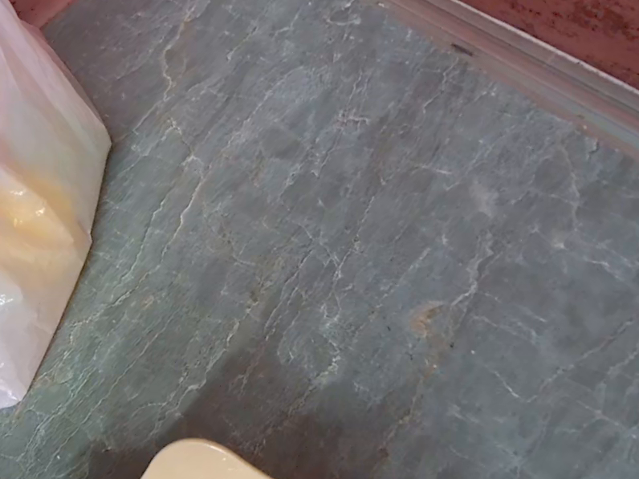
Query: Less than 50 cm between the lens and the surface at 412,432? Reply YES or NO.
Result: YES
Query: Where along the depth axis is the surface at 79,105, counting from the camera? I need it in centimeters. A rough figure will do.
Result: The camera is 35 cm from the surface at 79,105.
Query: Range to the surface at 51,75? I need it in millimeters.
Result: 327 mm from the camera.
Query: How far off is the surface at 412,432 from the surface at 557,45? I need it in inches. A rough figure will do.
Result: It's about 12 in.
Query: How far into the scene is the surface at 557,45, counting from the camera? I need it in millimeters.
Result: Maybe 418 mm.
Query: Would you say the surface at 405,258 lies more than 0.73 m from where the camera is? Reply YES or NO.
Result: NO
